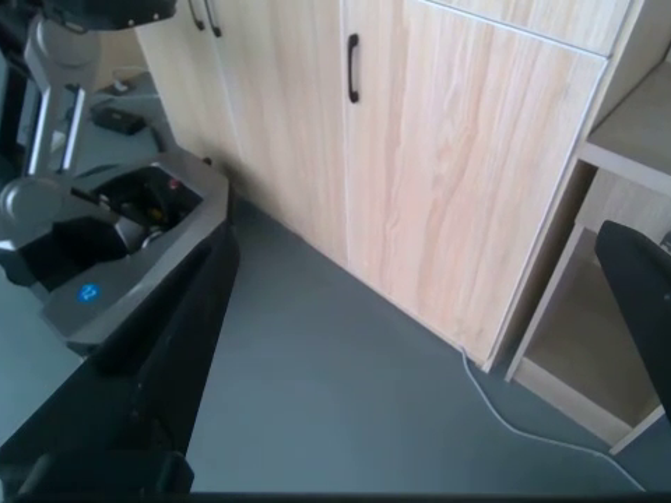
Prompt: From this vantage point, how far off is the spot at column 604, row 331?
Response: 992 millimetres

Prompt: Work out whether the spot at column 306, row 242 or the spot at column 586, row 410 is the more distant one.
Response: the spot at column 306, row 242

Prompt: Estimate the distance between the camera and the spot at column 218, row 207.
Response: 1168 millimetres

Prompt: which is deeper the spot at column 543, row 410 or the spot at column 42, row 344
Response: the spot at column 42, row 344

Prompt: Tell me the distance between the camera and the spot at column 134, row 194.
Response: 1273 millimetres

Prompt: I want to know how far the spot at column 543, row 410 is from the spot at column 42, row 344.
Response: 1220 millimetres

